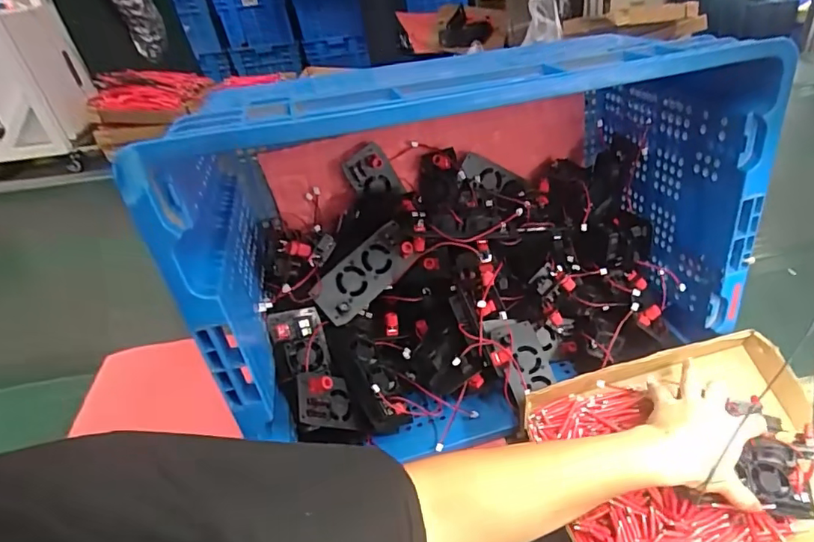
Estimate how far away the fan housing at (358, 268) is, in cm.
63.3
